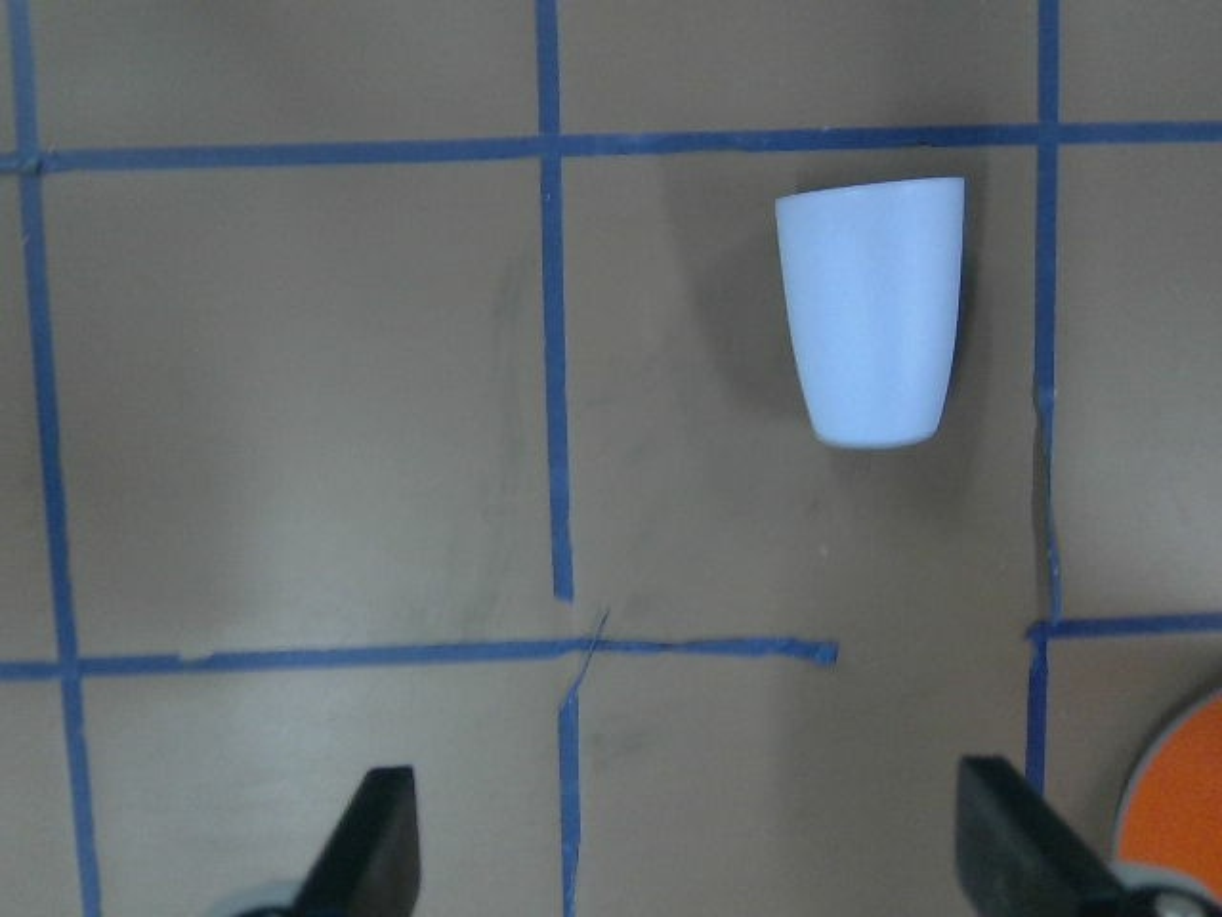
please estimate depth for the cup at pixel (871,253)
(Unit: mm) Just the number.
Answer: 358
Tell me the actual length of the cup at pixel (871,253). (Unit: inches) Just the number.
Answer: 4.3
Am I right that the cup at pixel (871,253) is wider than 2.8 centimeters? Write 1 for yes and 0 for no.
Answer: 1
